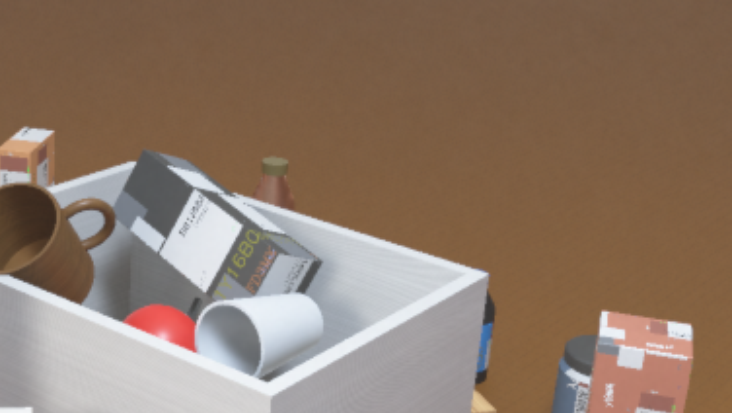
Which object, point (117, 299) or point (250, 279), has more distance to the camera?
point (117, 299)
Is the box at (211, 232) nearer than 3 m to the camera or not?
yes
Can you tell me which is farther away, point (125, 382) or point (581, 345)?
point (581, 345)
